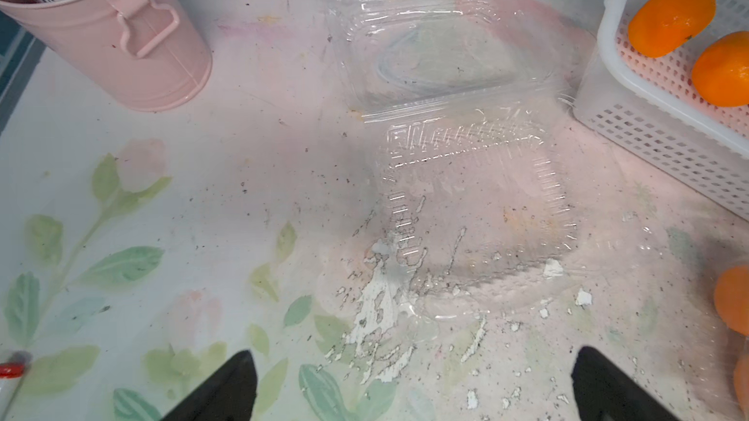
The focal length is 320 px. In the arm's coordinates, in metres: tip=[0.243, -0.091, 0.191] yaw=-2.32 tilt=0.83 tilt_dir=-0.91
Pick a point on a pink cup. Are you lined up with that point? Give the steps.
Pink cup: at (121, 31)
Where the gripper would land if lowered straight down: (376, 313)
Error right in the image ≈ -0.183 m
Error up in the image ≈ 0.172 m
Image right, in the arm's axes = (cos(yaw), sin(yaw)) = (cos(-2.32), sin(-2.32)) = (-0.681, -0.732)
Image up, in the arm's axes = (-sin(yaw), cos(yaw)) = (0.732, -0.681)
Move = error right × image right + error up × image up = -0.183 × (-0.681, -0.732) + 0.172 × (0.732, -0.681) = (0.251, 0.017) m
Goal = tip + move = (0.243, -0.091) + (0.251, 0.017) = (0.494, -0.074) m
Distance to move = √(0.251² + 0.017²) = 0.252 m
Lined up (within 0.02 m)? 0.252 ≥ 0.02, so no
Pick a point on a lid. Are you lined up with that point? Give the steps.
Lid: at (433, 43)
Where the gripper would land if lowered straight down: (376, 313)
Error right in the image ≈ 0.052 m
Error up in the image ≈ 0.256 m
Image right, in the arm's axes = (cos(yaw), sin(yaw)) = (cos(-2.32), sin(-2.32)) = (-0.681, -0.732)
Image up, in the arm's axes = (-sin(yaw), cos(yaw)) = (0.732, -0.681)
Move = error right × image right + error up × image up = 0.052 × (-0.681, -0.732) + 0.256 × (0.732, -0.681) = (0.152, -0.212) m
Goal = tip + move = (0.243, -0.091) + (0.152, -0.212) = (0.395, -0.303) m
Distance to move = √(0.152² + (-0.212)²) = 0.261 m
Lined up (within 0.02 m)? 0.261 ≥ 0.02, so no
